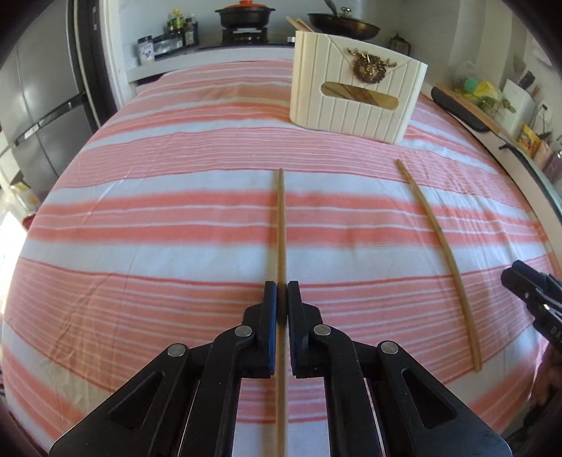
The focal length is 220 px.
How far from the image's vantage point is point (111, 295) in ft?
0.37

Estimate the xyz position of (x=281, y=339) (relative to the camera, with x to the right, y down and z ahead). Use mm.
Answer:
(1, 58, 108)

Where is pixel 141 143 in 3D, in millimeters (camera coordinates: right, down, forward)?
(-175, -114, 220)

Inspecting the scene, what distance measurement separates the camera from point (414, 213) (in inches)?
6.80

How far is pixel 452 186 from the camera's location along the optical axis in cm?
20.8

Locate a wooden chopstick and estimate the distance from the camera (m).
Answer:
[280,225], 0.155 m

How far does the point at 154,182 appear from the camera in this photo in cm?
17.8

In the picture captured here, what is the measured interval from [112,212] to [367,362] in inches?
8.49

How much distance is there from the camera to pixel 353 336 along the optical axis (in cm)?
11.1

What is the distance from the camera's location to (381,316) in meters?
0.12

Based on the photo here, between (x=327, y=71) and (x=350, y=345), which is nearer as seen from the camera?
(x=350, y=345)

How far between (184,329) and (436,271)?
0.18 meters

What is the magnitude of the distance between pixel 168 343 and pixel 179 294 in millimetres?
32

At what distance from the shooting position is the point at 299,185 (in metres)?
0.18

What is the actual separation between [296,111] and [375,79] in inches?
4.12

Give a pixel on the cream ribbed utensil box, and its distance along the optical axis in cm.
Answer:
(355, 88), 19.5 cm

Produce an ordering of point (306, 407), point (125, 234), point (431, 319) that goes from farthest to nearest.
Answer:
1. point (125, 234)
2. point (431, 319)
3. point (306, 407)

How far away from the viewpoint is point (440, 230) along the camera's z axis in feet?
0.53

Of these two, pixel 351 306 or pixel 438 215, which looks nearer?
pixel 351 306
